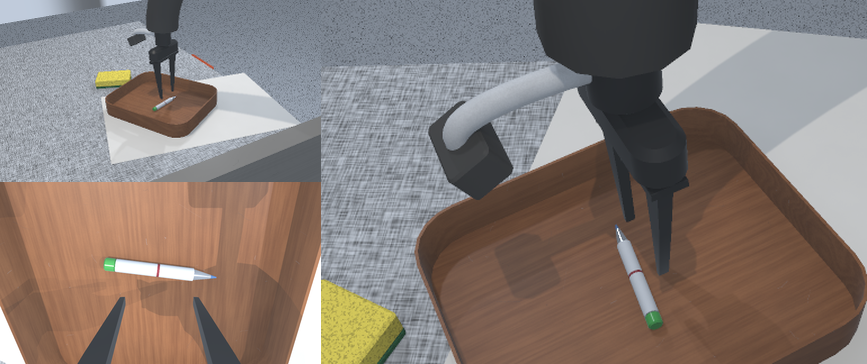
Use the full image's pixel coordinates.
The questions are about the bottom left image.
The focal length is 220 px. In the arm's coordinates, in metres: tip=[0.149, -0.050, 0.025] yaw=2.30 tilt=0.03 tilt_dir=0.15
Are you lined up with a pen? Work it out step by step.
Pen: pixel (154, 270)
Going straight down, the gripper lands at: (159, 278)
Gap right in the image ≈ -0.004 m
Gap up in the image ≈ 0.013 m
Image right, in the arm's axes = (cos(yaw), sin(yaw)) = (cos(2.30), sin(2.30)) = (-0.666, 0.746)
Image up, in the arm's axes = (-sin(yaw), cos(yaw)) = (-0.746, -0.666)
Move = gap right × image right + gap up × image up = -0.004 × (-0.666, 0.746) + 0.013 × (-0.746, -0.666) = (-0.007, -0.012) m
Target = tip + move = (0.149, -0.050) + (-0.007, -0.012) = (0.142, -0.062) m
Length of the move = √((-0.007)² + (-0.012)²) = 0.014 m
Lined up (within 0.02 m)? 0.014 < 0.02, so yes
